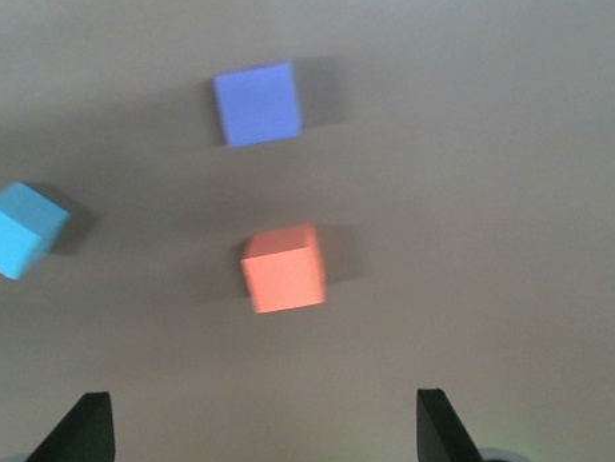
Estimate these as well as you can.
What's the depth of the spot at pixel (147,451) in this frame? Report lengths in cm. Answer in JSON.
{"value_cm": 67.1}

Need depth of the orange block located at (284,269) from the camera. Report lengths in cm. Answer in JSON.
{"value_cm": 49.0}

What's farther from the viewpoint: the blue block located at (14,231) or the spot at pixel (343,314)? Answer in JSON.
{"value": "spot at pixel (343,314)"}

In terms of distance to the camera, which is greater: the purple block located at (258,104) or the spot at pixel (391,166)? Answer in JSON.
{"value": "spot at pixel (391,166)"}

